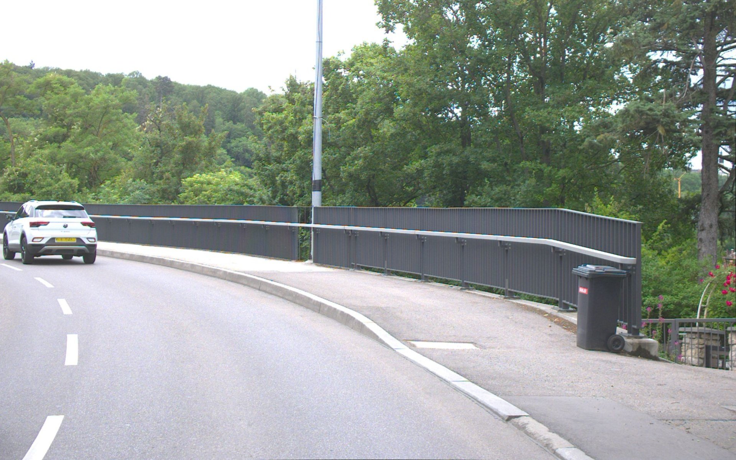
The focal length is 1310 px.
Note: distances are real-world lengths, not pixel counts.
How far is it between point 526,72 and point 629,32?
2665mm

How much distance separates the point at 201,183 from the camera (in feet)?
150

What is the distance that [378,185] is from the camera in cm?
3506

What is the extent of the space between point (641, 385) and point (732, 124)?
48.7 ft

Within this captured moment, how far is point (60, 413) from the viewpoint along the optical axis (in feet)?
32.2

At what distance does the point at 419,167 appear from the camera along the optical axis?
123 ft

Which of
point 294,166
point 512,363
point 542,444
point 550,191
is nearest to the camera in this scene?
point 542,444

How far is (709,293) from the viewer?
25023 mm

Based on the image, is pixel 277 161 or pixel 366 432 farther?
pixel 277 161

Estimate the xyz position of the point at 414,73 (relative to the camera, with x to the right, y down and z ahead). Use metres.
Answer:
(1.12, -3.41, 29.76)

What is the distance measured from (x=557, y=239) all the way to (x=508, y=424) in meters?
8.26

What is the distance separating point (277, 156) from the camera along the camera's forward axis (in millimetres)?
39680

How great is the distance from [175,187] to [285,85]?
26.4ft

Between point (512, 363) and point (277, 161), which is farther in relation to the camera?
point (277, 161)

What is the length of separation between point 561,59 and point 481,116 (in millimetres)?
3006

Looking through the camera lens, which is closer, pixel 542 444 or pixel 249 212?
pixel 542 444

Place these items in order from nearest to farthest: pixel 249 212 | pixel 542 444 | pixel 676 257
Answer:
pixel 542 444
pixel 676 257
pixel 249 212

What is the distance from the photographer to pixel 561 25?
30149mm

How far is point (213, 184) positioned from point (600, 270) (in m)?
32.1

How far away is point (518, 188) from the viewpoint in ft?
95.1

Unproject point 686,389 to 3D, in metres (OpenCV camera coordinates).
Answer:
(2.78, 1.41, 11.36)

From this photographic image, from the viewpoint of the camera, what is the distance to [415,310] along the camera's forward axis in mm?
17537

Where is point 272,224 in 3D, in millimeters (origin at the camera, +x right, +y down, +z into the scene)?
(-2369, -18, 33543)
